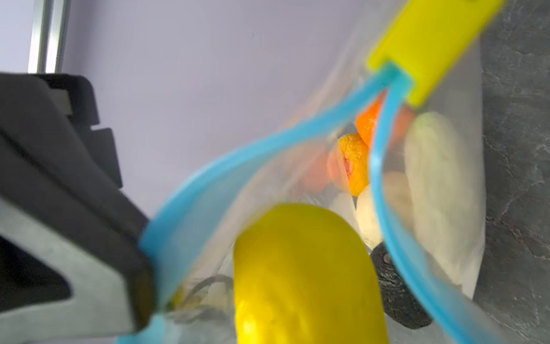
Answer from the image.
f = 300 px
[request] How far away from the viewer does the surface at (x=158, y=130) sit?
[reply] 58.7 cm
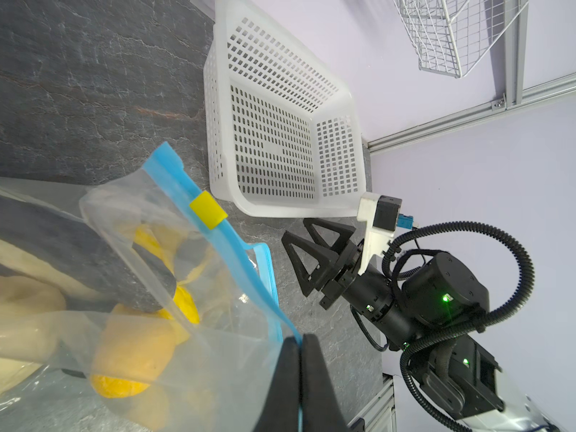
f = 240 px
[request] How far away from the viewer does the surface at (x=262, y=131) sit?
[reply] 44.3 cm
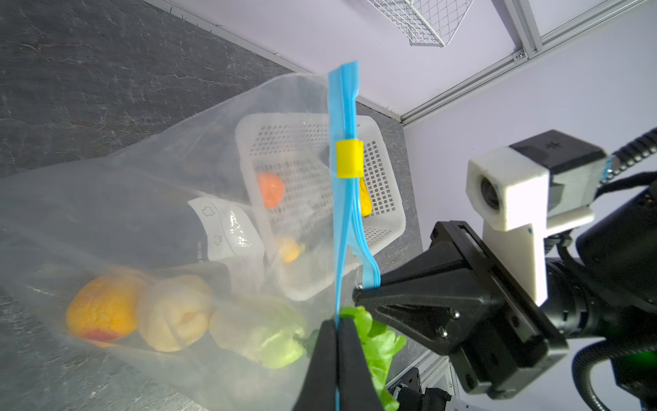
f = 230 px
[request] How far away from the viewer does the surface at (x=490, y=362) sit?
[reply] 14.7 cm
